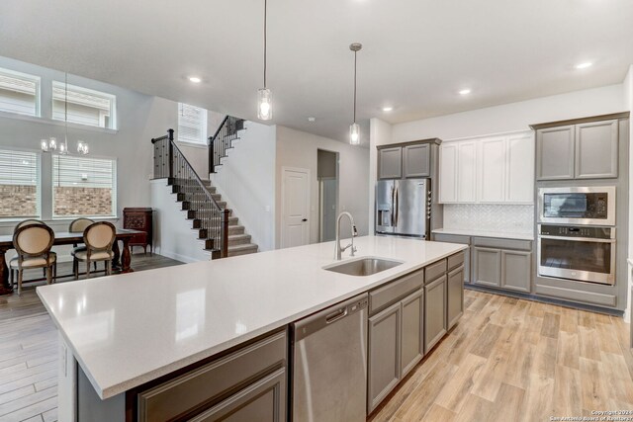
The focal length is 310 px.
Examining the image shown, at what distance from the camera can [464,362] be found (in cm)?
260

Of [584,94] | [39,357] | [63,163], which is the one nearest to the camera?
[39,357]

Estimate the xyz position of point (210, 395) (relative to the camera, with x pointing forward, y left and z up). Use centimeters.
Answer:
(103, 35, -61)

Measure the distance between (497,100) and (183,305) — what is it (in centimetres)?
503

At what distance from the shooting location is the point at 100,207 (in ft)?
23.9

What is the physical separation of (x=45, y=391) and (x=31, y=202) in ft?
19.3

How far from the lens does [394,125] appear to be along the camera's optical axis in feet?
19.7

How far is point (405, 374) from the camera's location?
2.21 m

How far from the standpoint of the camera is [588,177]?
3709mm

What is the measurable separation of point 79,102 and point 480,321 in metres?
8.75

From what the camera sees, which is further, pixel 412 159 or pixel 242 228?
pixel 242 228

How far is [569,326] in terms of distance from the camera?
3.36 meters

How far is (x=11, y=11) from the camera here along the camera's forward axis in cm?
255

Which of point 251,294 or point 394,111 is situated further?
point 394,111

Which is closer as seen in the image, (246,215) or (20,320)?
(20,320)

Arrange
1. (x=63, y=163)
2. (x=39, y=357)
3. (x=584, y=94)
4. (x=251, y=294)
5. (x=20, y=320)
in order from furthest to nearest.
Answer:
(x=63, y=163), (x=584, y=94), (x=20, y=320), (x=39, y=357), (x=251, y=294)

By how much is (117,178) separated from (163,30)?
582cm

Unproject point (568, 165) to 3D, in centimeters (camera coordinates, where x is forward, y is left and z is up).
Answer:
(386, -314, 57)

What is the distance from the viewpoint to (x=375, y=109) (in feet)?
16.6

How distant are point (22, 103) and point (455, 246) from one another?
8.36m

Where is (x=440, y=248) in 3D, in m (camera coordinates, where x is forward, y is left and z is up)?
(3.09, -1.24, -0.38)

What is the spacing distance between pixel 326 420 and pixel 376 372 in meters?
0.49

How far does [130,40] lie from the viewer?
2.97 m
